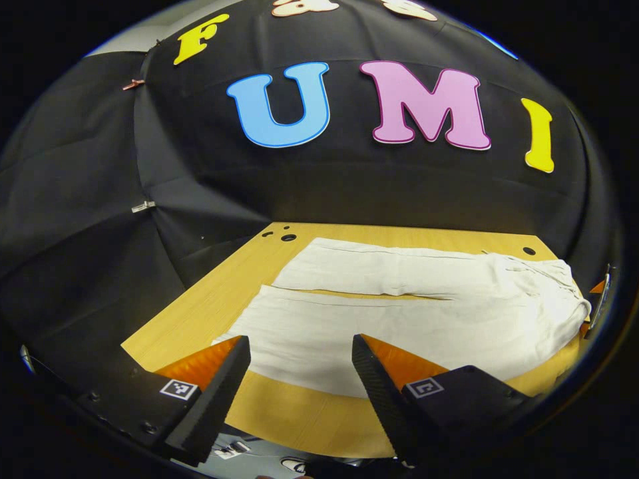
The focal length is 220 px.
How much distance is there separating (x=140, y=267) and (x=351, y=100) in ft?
3.284

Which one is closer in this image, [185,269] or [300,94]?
[300,94]

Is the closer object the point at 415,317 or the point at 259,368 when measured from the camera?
the point at 259,368

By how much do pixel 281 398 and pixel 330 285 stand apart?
0.961 ft

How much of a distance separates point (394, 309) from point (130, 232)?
36.22 inches

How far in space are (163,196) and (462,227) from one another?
43.94 inches

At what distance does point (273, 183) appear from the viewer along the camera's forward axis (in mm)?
678

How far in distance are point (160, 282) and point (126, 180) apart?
20.44 inches

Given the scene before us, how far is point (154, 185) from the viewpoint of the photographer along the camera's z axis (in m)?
0.632

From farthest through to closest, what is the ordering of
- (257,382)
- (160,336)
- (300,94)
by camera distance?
(300,94) → (160,336) → (257,382)

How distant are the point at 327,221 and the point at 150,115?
0.887 m

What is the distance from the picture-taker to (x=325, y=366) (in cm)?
26.6

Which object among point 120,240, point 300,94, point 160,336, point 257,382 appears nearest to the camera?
point 257,382

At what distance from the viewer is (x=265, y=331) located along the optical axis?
342mm

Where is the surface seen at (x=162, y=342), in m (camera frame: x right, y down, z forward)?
(-0.312, 0.237, 0.295)

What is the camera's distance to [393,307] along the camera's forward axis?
1.234 feet

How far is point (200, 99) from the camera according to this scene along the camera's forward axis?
0.495 metres

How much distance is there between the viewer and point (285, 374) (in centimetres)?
25.4

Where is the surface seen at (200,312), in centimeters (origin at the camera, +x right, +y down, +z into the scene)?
(-26.2, 18.4, 39.4)

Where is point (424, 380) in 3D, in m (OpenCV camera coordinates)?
(0.054, 0.076, 0.072)

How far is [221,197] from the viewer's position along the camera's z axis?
75.6 centimetres

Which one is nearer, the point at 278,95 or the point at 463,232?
the point at 278,95

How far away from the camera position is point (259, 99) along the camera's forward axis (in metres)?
0.485
